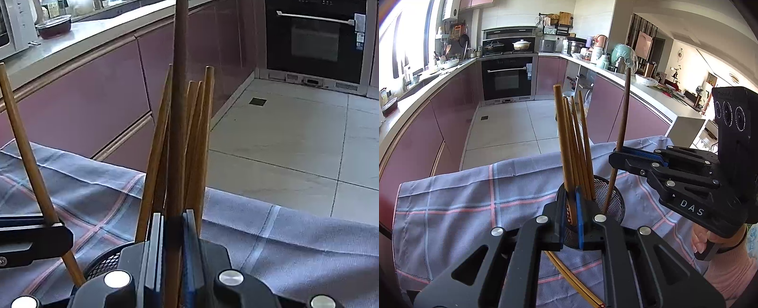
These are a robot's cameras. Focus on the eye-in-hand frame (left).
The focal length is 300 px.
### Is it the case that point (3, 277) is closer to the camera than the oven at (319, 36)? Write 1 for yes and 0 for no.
1

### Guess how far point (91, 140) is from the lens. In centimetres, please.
Roughly 91.4 centimetres.

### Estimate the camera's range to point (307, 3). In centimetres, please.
Roughly 180.0 centimetres.

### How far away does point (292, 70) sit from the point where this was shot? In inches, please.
Roughly 85.8 inches.

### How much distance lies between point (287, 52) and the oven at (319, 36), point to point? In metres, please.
Roughly 0.301 metres.

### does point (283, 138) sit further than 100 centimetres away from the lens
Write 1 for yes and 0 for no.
1

